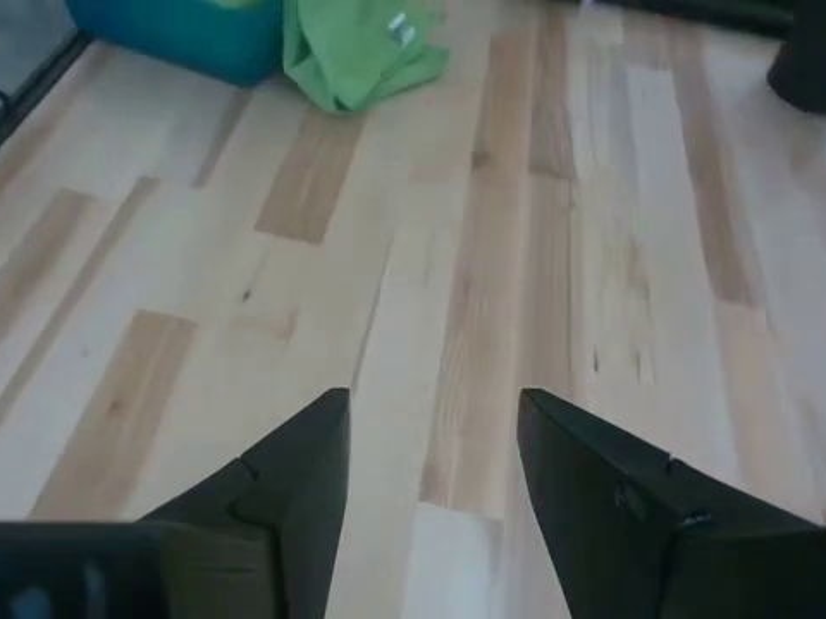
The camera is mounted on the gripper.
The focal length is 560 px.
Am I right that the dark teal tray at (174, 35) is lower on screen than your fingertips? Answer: No.
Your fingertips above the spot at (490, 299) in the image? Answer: No.
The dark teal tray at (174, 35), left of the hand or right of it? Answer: Left, as far as I can tell.
